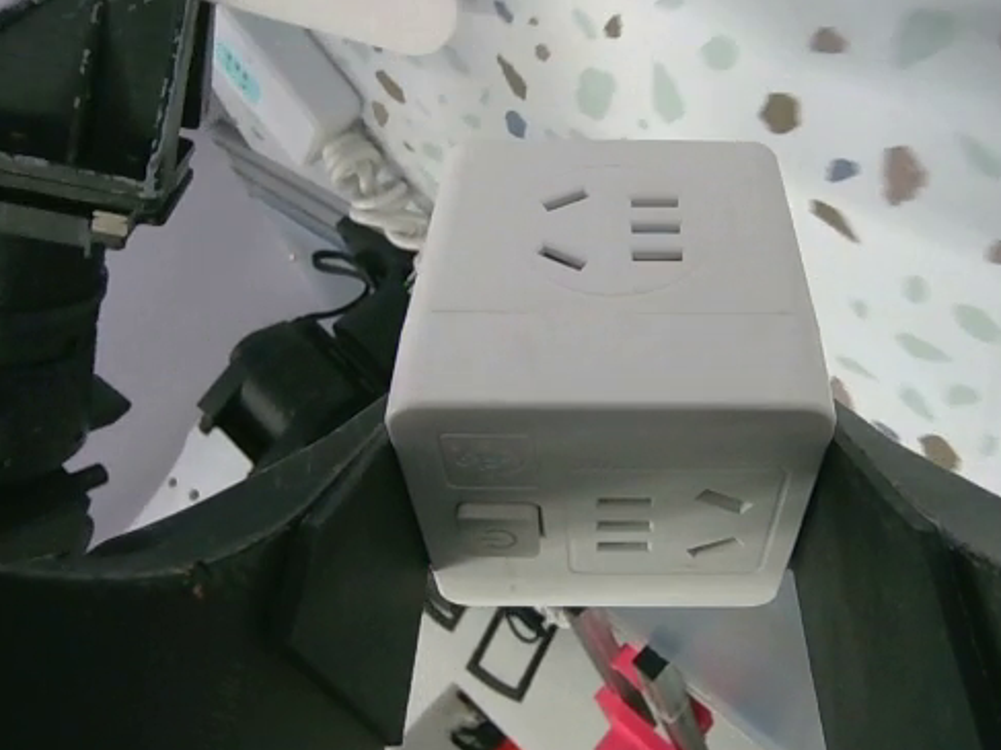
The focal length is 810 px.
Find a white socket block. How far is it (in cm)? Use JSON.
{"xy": [611, 420], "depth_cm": 10.2}
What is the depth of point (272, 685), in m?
0.073
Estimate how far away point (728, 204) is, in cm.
12.6
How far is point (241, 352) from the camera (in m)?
0.471
